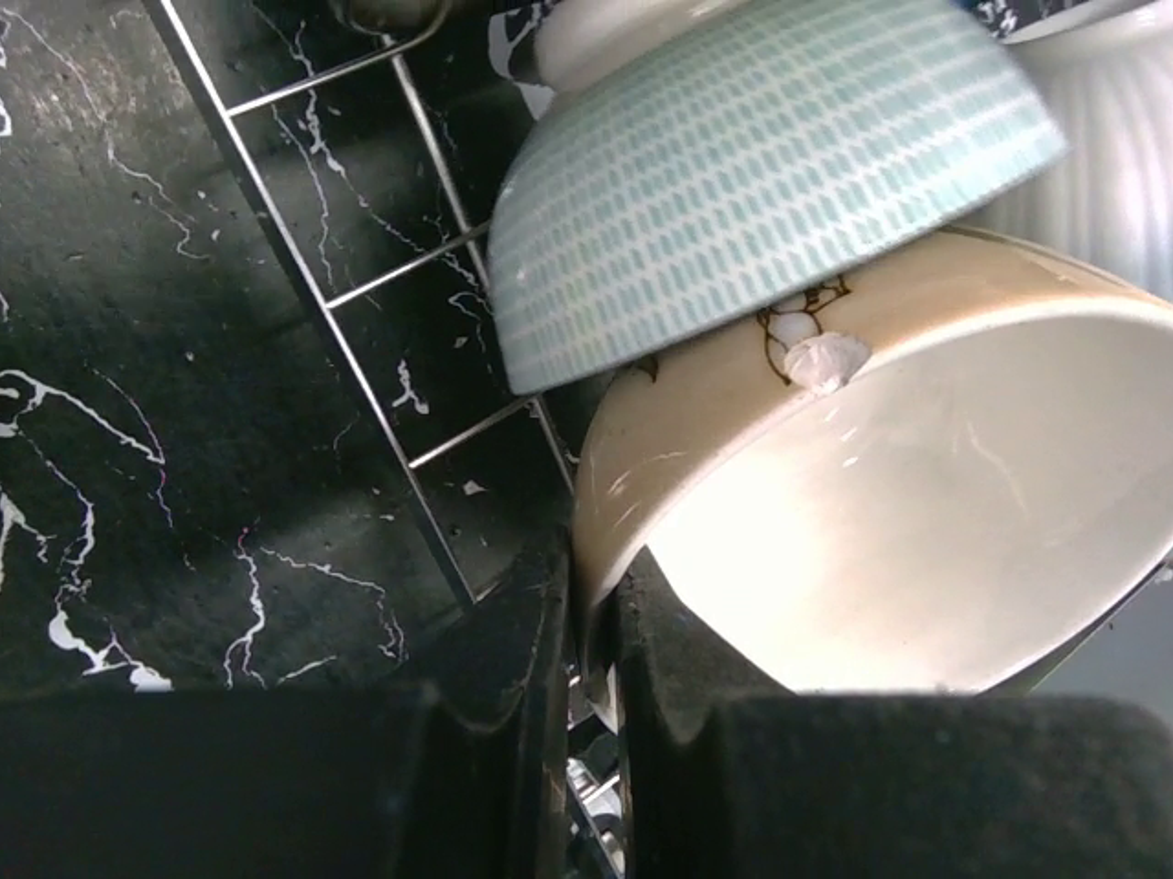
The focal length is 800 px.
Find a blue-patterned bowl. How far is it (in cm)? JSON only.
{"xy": [827, 119], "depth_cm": 10.8}
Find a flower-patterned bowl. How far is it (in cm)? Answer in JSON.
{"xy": [897, 484], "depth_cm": 17.6}
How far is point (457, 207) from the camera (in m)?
0.212
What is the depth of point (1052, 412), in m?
0.153
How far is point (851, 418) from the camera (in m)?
0.171
